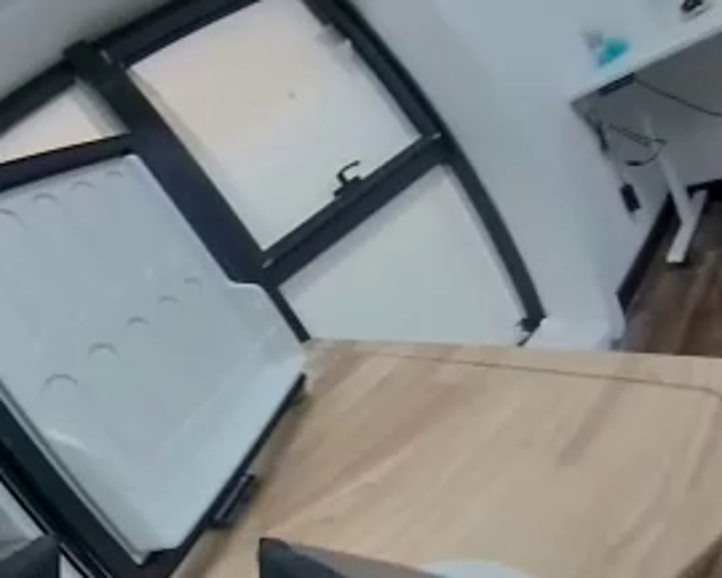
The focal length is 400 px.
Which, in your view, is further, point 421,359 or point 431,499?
point 421,359

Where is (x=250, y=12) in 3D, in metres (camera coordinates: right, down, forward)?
(-0.287, -0.952, 1.256)

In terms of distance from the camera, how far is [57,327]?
0.299m

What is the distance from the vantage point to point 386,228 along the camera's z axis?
4.621 ft

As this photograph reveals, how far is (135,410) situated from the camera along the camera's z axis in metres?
0.334

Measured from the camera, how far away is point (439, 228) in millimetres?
1535

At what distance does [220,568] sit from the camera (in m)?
0.324

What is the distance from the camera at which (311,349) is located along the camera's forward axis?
82.1cm

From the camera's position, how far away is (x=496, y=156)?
148.5 cm

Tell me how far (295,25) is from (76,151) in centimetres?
121.2

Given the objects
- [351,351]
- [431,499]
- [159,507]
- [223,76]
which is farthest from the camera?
[223,76]

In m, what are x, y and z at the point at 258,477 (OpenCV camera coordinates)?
(-0.112, 0.232, 0.460)

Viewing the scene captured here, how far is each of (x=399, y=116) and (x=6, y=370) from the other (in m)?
1.507

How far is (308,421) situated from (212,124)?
971 mm

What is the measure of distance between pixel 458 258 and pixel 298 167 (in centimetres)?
65.9

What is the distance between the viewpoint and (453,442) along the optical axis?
1.210ft
